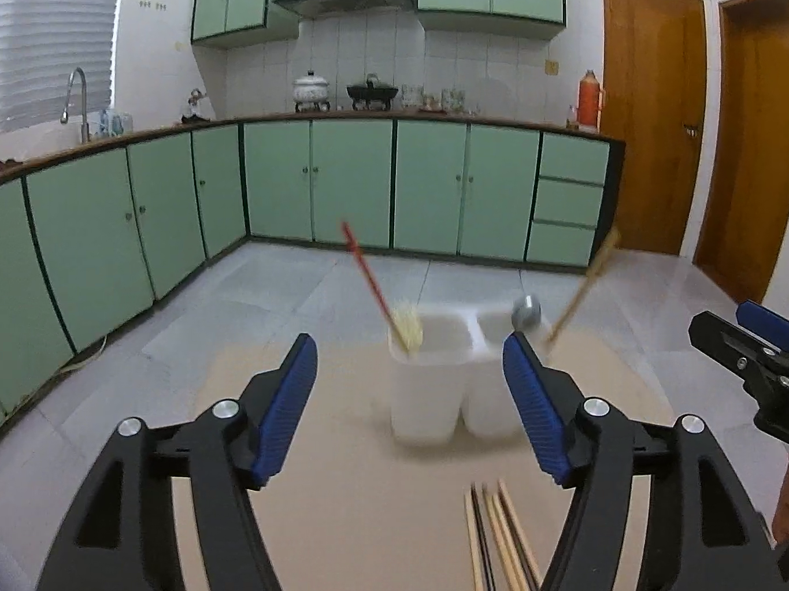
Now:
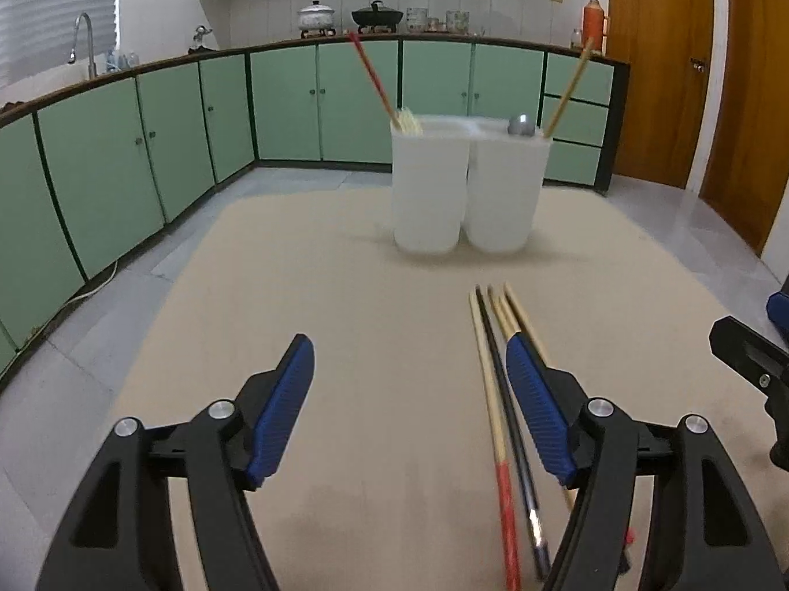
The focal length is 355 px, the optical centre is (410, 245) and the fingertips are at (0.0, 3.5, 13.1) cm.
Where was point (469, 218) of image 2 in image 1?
[467, 399]
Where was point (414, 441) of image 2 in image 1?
out of view
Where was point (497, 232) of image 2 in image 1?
[494, 415]
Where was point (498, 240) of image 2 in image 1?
[494, 423]
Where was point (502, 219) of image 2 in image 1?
[499, 401]
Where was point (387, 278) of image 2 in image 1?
[382, 471]
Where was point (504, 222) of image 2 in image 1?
[501, 404]
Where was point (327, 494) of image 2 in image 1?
out of view
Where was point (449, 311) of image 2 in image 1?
[443, 513]
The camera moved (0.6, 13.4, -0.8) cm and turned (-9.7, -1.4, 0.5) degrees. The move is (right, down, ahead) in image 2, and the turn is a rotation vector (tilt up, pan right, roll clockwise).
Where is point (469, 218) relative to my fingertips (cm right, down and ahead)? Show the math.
Same point in image 1: (467, 399)
Lens distortion: too large to triangulate
Estimated depth ≈ 35.7 cm
Right of the camera = (x - centre x) · depth / focal length = (469 - 410) · 35.7 / 355 = 5.9 cm
Down from the camera = (y - centre y) · depth / focal length = (218 - 245) · 35.7 / 355 = -2.7 cm
Offset = (right, down, depth) - fingertips = (5.9, -2.7, 35.7) - (0.0, 3.5, 13.1) = (5.9, -6.2, 22.6) cm
Would the fingertips close on that exact spot? no
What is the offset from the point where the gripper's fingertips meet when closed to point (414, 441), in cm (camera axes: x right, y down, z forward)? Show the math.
Same point in image 1: out of view, so can't triangulate
Estimated depth ≈ 18.4 cm
Right of the camera ≈ 0.3 cm
Down from the camera ≈ 11.4 cm
Offset = (right, down, depth) - fingertips = (0.3, 11.4, 18.4) - (0.0, 3.5, 13.1) = (0.3, 7.9, 5.3) cm
Would the fingertips close on that exact spot? no
